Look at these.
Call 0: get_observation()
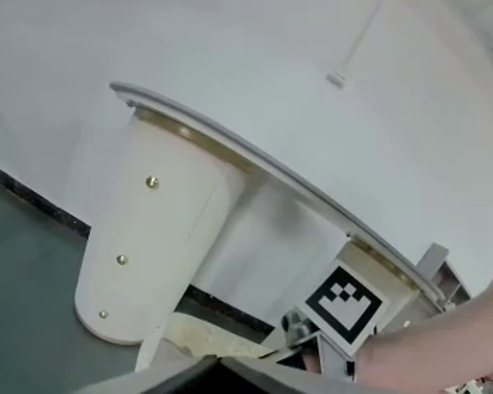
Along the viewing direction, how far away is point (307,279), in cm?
It's about 104.6 centimeters away.

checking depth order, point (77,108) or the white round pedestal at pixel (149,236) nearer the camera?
The white round pedestal at pixel (149,236).

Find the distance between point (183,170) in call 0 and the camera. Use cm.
Approximately 47.6 centimeters.

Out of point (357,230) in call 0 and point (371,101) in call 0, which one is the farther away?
Farther: point (371,101) in call 0

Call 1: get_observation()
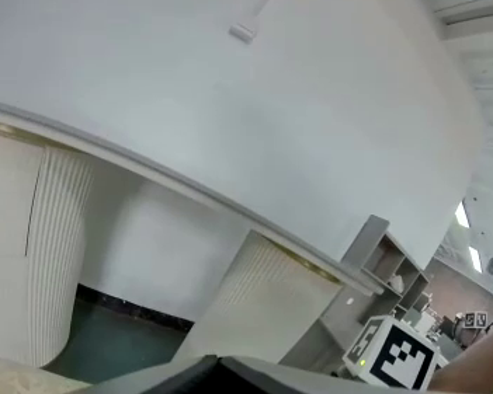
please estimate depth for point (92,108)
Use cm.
Estimated at 67.8 centimeters.

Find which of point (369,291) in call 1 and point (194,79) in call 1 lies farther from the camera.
Point (194,79) in call 1 is further away.

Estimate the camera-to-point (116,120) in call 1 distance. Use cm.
71.2 centimeters from the camera.

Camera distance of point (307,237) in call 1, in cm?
102.4 centimeters from the camera.

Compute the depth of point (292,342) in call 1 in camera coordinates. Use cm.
It's 47.8 centimeters away.

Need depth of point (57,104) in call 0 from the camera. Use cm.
About 90.8 centimeters from the camera.

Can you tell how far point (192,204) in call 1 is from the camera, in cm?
The depth is 82.7 centimeters.

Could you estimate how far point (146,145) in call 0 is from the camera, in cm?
It's roughly 46.1 centimeters from the lens.

